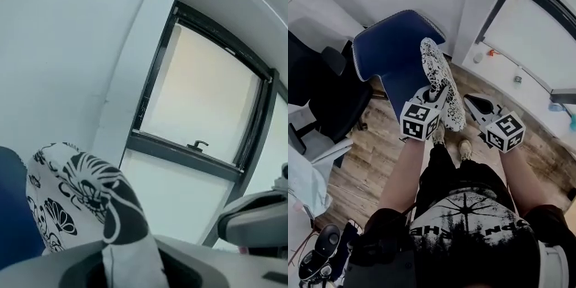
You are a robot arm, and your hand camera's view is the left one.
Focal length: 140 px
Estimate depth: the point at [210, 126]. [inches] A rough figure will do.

It's about 34 inches away.

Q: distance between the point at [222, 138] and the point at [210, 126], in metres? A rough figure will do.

Looks like 0.13 metres.

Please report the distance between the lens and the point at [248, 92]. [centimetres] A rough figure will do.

Approximately 89 centimetres.

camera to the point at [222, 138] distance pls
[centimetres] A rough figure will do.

I'd estimate 89 centimetres.

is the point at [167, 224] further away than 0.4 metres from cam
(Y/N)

Y

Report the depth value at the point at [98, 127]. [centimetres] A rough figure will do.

About 39 centimetres from the camera.

